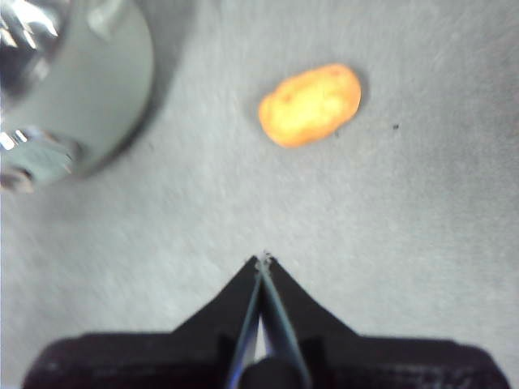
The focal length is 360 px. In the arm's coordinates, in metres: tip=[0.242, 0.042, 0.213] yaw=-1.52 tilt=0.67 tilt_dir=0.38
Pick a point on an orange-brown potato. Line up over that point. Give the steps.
Orange-brown potato: pixel (314, 101)
Spot straight below the gripper: (320, 279)
Offset right in the picture ~ 0.004 m
Offset up in the picture ~ 0.144 m
Picture right, in the arm's axes = (cos(yaw), sin(yaw)) = (cos(-1.52), sin(-1.52)) = (0.051, -0.999)
Picture up, in the arm's axes = (-sin(yaw), cos(yaw)) = (0.999, 0.051)
Move = offset right * picture right + offset up * picture up = 0.004 * (0.051, -0.999) + 0.144 * (0.999, 0.051) = (0.144, 0.003) m
New position = tip + move = (0.242, 0.042) + (0.144, 0.003) = (0.386, 0.045) m
Distance to move = sqrt(0.144**2 + 0.003**2) = 0.144 m
Lined up already (within 0.02 m)? 0.144 >= 0.02, so no
